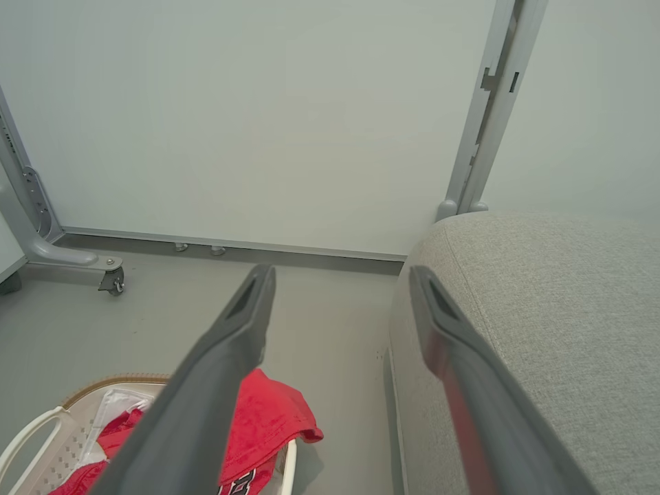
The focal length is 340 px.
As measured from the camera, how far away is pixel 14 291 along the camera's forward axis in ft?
2.503

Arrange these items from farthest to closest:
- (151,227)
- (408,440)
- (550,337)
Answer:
(151,227)
(408,440)
(550,337)

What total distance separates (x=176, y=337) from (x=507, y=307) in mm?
615

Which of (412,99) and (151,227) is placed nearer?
(412,99)

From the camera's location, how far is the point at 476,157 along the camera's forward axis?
703mm

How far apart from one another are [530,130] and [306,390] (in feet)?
2.161

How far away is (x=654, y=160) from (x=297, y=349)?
2.711 feet

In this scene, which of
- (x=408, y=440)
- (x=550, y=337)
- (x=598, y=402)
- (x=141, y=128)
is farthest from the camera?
(x=141, y=128)

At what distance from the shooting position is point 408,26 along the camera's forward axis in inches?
22.89

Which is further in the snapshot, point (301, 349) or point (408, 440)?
point (301, 349)

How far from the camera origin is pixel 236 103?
2.187 feet

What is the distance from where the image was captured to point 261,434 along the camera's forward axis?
1.274ft

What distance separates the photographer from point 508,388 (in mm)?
66

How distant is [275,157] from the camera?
722mm

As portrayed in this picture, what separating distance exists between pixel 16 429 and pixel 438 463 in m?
0.643

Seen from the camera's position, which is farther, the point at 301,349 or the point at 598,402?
the point at 301,349

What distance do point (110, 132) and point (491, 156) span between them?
0.807 m

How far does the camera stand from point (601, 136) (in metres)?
0.655

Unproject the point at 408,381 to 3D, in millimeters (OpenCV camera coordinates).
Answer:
(94, 160, 404)

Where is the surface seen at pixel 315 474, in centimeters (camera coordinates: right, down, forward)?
(-2.2, 33.3, 49.0)

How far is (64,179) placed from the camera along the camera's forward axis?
2.542 feet

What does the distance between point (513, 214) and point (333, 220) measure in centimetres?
41.8

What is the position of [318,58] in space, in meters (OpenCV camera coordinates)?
(-0.021, -0.348, 0.617)
